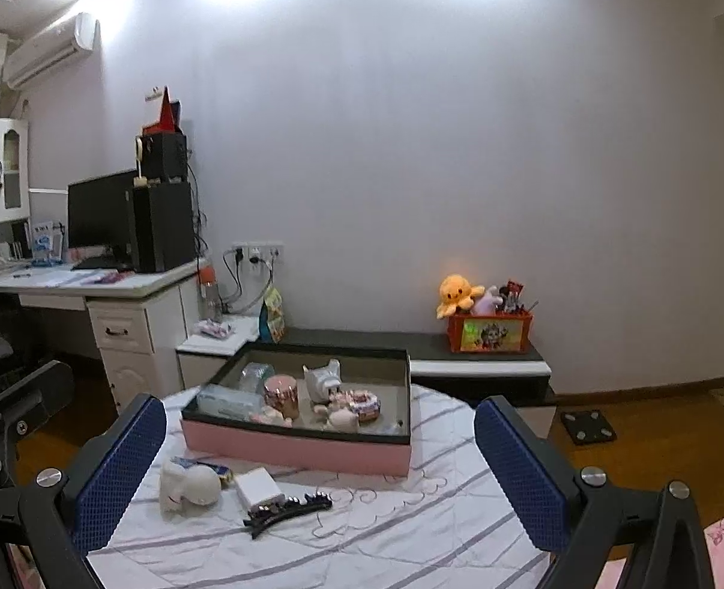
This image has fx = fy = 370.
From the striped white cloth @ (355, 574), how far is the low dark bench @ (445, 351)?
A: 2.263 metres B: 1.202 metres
B: 1.202 metres
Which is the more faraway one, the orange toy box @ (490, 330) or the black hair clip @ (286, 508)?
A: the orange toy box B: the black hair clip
A: the orange toy box
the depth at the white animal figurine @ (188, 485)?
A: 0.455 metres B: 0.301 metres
B: 0.301 metres
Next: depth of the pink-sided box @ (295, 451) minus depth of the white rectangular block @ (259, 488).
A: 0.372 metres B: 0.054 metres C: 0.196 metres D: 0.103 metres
B: 0.054 metres
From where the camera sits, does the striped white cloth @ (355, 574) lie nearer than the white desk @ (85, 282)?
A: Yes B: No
A: Yes
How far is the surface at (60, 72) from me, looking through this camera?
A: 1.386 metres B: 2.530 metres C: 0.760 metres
A: 1.386 metres
